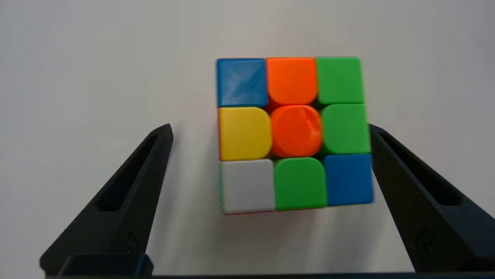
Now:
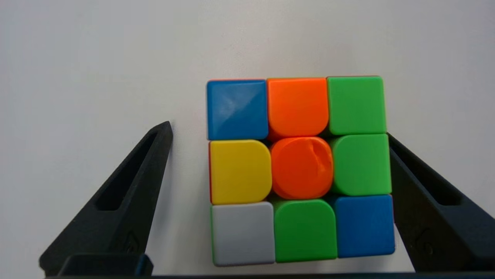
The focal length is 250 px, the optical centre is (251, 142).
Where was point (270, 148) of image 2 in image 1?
[270, 114]
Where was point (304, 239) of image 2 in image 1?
[299, 190]
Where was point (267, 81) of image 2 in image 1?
[266, 59]
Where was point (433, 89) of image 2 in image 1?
[407, 81]
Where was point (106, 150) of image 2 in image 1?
[114, 134]
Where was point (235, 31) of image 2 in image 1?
[233, 29]
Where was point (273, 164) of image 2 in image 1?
[272, 128]
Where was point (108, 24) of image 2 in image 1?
[117, 20]
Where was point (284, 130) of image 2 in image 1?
[281, 99]
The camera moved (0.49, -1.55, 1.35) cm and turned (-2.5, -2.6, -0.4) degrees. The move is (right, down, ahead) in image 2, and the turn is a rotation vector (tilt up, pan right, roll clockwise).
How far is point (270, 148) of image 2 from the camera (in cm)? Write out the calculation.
In image 1: (270, 114)
Lens distortion: small
Without the rotation = (270, 114) rotated by (2.5, 2.6, 0.4) degrees = (282, 103)
Shift in y = 103 - 148 = -45 px
Pixels from centre = 103 - 142 = -39 px
Depth = (focal length * move down - pixels from centre * move ahead) / shift = (250 * (-1.55) - (-39) * 1.35) / (-45) = (-387.5 - (-52.65)) / (-45) = -334.85 / (-45) = 7.4 cm
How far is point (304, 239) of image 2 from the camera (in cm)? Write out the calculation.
In image 1: (299, 190)
Lens distortion: small
Without the rotation = (299, 190) rotated by (2.5, 2.6, 0.4) degrees = (310, 180)
Shift in y = 180 - 239 = -59 px
Pixels from centre = 180 - 142 = 38 px
Depth = (focal length * move down - pixels from centre * move ahead) / shift = (250 * (-1.55) - 38 * 1.35) / (-59) = (-387.5 - 51.3) / (-59) = -438.8 / (-59) = 7.4 cm
